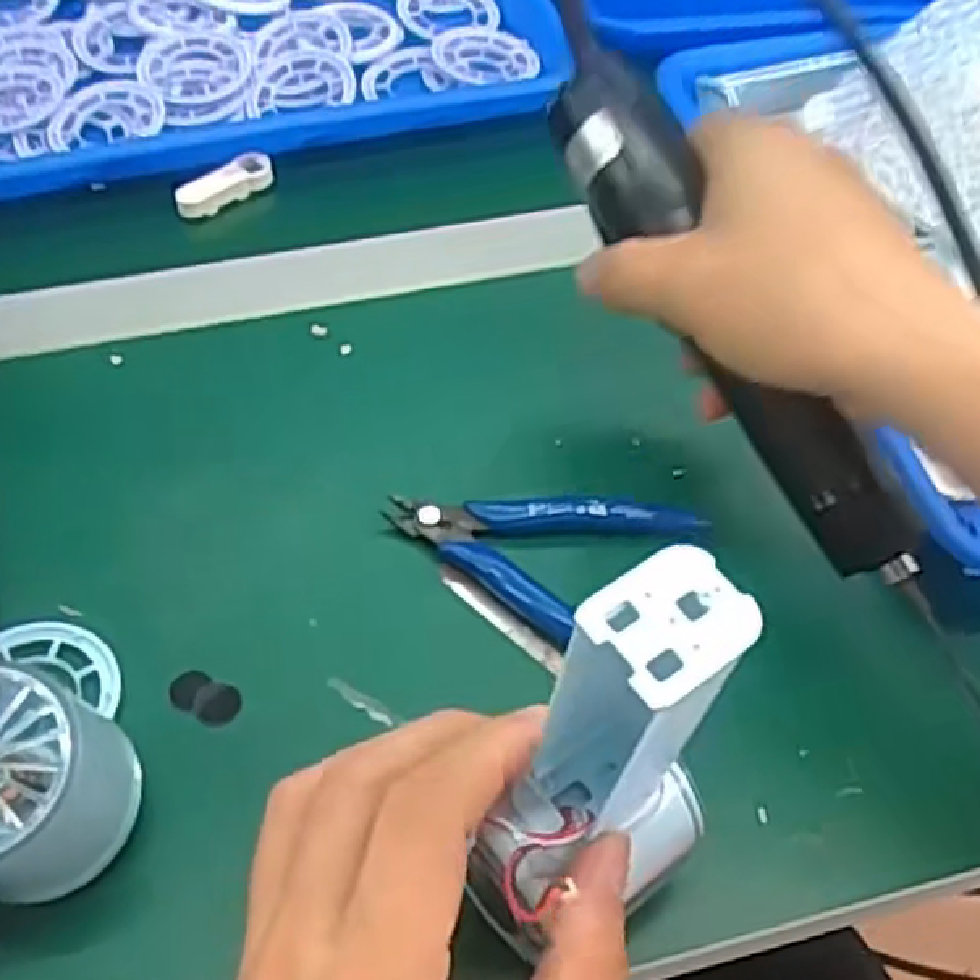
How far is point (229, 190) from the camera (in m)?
0.54
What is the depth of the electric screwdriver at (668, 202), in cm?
38.4
